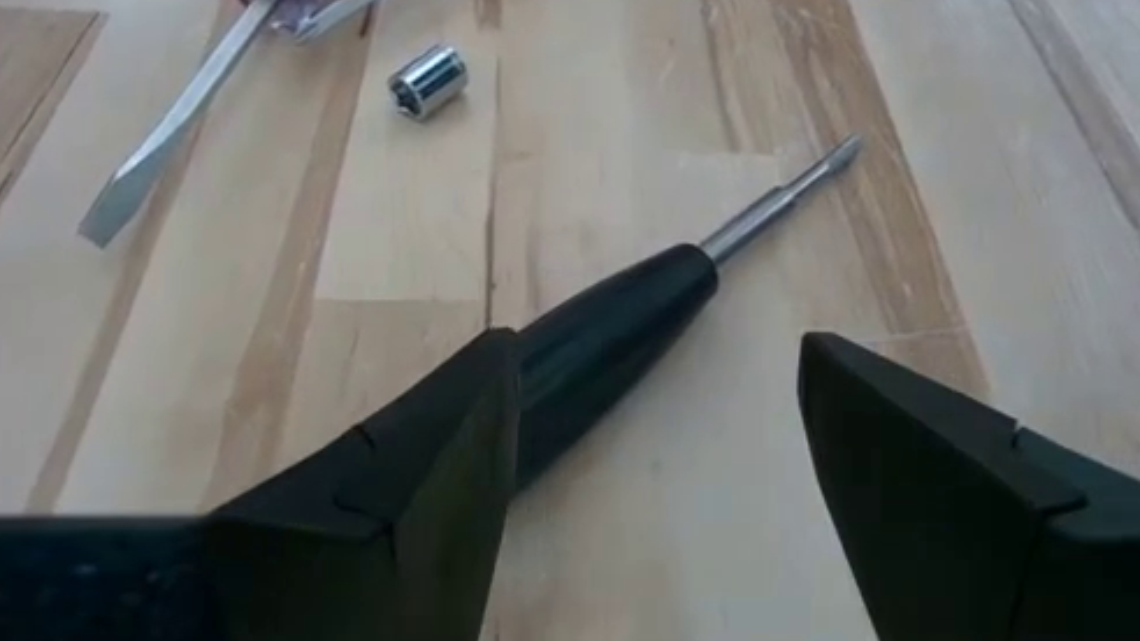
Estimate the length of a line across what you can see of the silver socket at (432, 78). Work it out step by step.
Actual size: about 2.4 cm
Endpoints: (398, 105), (459, 58)
Apparent size = sqrt((459 - 398)^2 + (105 - 58)^2) = 77 px
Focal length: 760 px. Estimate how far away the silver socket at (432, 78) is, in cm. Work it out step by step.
Distance = focal length * actual size / apparent size = 760 * 2.4 / 77 = 23.7 cm
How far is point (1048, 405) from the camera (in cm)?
19.6
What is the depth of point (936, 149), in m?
0.249
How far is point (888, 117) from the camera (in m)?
0.258
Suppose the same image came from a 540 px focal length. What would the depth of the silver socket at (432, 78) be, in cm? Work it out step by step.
Distance = focal length * actual size / apparent size = 540 * 2.4 / 77 = 16.8 cm
